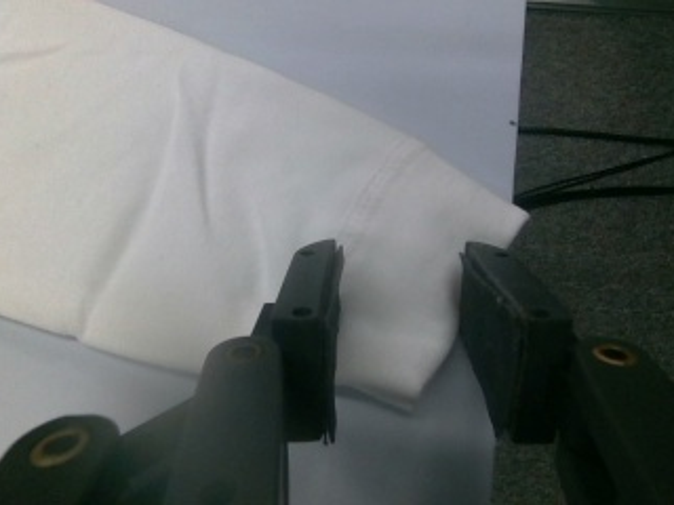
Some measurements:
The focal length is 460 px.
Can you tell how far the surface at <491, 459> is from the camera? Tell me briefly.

Around 9.8 cm.

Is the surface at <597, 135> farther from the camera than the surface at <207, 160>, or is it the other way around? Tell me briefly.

That would be the surface at <597, 135>.

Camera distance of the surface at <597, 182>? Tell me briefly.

The camera is 86.2 cm from the surface at <597, 182>.

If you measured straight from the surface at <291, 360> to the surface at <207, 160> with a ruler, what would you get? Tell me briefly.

My estimate is 7.7 cm.

